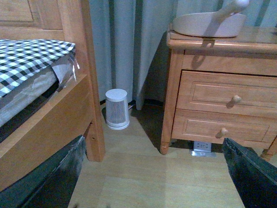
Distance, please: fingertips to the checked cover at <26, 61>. approximately 12.7 inches
